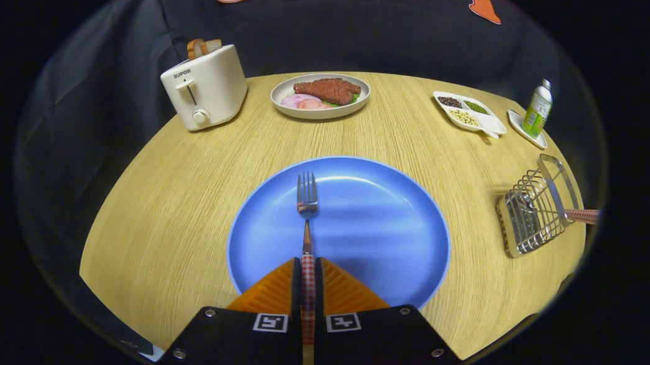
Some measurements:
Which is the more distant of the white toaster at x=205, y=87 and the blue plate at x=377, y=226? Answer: Looks like the white toaster.
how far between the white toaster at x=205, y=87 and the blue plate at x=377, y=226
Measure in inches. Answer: Just about 14.0 in.
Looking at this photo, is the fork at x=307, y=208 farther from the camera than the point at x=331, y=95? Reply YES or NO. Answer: NO
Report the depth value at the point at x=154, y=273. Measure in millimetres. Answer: It's about 161 mm away.
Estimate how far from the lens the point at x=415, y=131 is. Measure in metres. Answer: Roughly 0.303 m.
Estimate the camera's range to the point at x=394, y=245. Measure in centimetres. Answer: Roughly 17.8 cm.
